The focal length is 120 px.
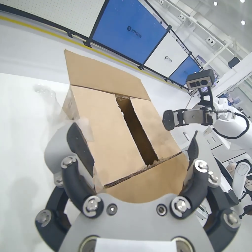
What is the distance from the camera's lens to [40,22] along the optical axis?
1.691 meters

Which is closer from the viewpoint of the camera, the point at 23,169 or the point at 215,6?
the point at 23,169

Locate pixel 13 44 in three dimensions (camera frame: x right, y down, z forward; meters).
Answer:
(-1.196, -0.850, 1.239)

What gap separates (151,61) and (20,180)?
11.254 feet

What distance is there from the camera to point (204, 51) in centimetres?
494.1

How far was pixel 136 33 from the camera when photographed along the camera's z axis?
2.289 meters

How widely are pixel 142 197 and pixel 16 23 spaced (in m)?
2.333

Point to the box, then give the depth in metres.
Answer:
[114, 134], 0.261 metres

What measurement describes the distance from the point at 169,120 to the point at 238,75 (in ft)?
19.584

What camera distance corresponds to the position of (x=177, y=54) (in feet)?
10.337

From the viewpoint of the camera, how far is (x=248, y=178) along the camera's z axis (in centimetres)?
131.3

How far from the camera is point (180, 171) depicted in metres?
0.314

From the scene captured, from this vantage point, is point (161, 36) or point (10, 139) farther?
point (161, 36)

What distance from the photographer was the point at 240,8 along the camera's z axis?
3.361 meters

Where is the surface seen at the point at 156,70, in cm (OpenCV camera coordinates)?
(87.2, -163.4, 336.1)

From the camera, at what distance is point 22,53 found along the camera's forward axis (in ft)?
4.128

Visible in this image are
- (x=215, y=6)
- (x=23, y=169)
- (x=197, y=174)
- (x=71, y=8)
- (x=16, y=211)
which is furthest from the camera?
(x=215, y=6)

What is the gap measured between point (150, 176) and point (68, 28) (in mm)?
2491
